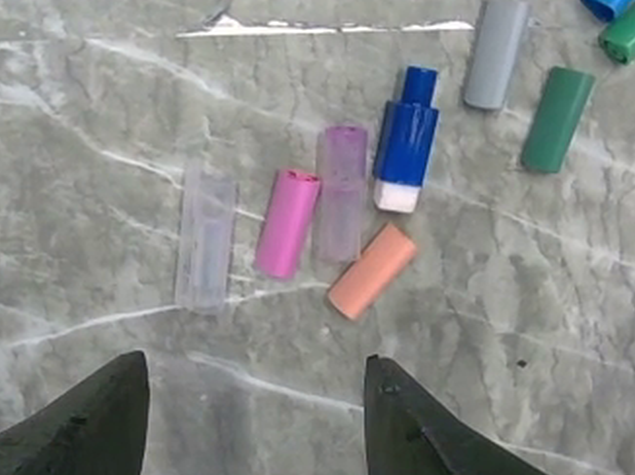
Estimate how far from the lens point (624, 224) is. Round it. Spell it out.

twenty-six centimetres

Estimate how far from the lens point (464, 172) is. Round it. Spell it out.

twenty-four centimetres

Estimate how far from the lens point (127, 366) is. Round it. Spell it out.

fourteen centimetres

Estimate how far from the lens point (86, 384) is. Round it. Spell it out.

twelve centimetres

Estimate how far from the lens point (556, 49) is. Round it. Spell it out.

twenty-four centimetres

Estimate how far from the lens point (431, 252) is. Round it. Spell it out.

twenty-five centimetres

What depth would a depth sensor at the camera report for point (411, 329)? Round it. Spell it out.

twenty-five centimetres

